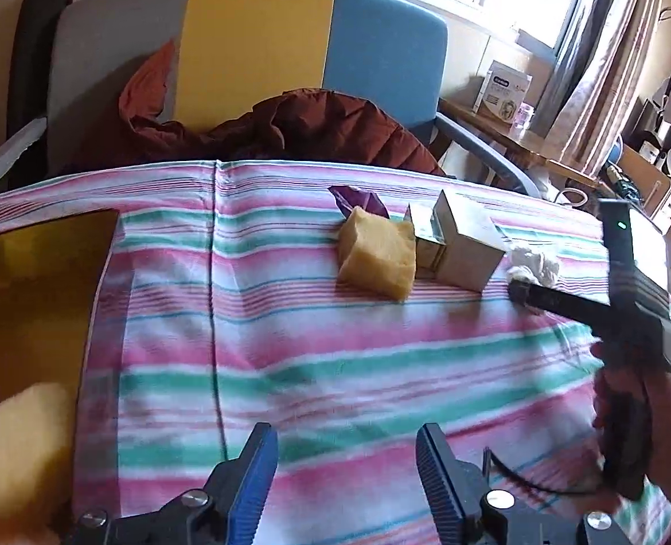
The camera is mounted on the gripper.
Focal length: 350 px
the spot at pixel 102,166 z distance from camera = 22.0 inches
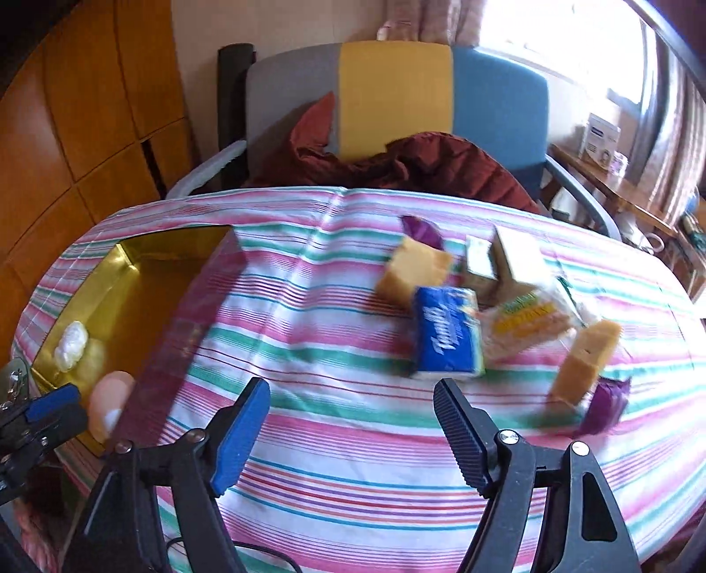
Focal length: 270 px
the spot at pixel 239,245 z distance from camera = 11.2 inches
